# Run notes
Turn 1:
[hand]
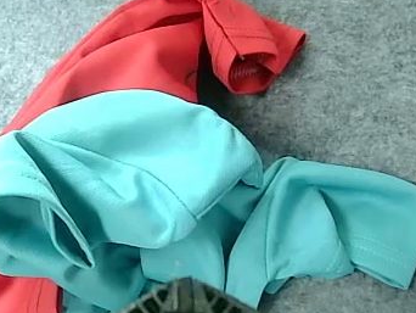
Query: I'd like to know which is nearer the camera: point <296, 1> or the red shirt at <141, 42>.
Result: red shirt at <141, 42>
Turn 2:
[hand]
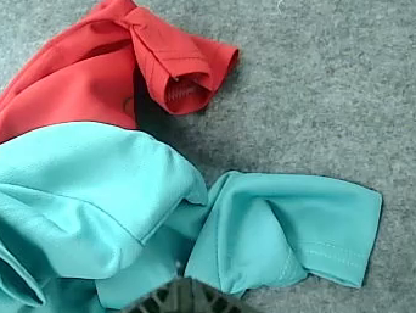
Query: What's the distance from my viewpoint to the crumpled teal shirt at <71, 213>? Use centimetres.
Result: 25.2
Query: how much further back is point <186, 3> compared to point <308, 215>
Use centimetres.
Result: 10.3
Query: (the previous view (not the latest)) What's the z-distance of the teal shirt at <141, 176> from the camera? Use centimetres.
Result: 25.6
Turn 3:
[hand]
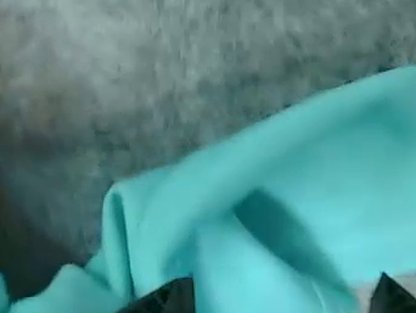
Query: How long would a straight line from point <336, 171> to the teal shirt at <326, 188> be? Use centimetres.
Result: 0.5
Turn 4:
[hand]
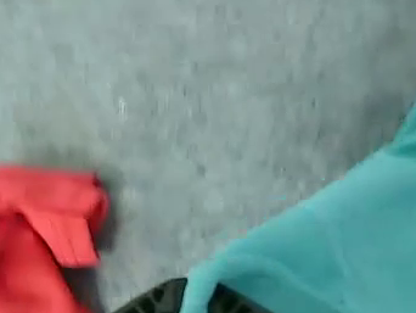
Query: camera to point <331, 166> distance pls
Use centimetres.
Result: 30.3
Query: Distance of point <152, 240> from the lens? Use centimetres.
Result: 31.4
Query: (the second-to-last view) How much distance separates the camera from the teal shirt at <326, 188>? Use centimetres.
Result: 15.1
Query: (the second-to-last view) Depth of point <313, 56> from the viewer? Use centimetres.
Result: 15.3
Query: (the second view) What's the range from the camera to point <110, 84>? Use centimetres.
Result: 30.7
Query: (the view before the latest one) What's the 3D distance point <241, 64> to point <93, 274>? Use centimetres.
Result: 7.0
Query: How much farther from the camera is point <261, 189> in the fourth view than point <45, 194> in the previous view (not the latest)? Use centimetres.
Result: 13.8
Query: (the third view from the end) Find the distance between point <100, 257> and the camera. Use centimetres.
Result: 24.1
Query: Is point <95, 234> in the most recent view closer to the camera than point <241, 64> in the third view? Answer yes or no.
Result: no
